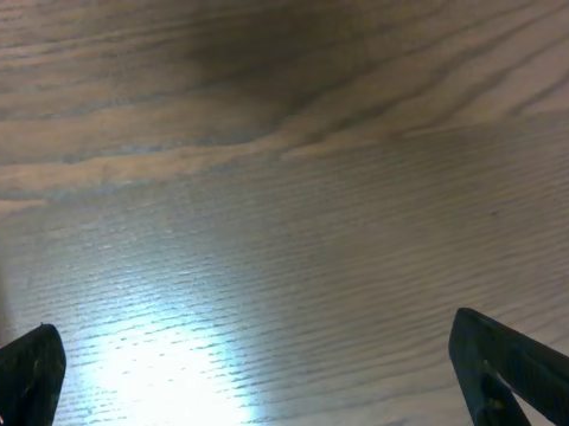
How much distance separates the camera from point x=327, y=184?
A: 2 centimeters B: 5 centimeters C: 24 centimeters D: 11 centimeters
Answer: C
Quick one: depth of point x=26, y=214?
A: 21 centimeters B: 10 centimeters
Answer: A
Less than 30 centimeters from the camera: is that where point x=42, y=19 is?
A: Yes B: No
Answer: A
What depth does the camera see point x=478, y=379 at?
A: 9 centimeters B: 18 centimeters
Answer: A
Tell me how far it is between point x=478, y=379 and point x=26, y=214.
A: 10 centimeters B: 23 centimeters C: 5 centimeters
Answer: B
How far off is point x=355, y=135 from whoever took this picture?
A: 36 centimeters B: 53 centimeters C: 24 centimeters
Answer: C
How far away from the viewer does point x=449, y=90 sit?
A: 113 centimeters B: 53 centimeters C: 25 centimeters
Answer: C
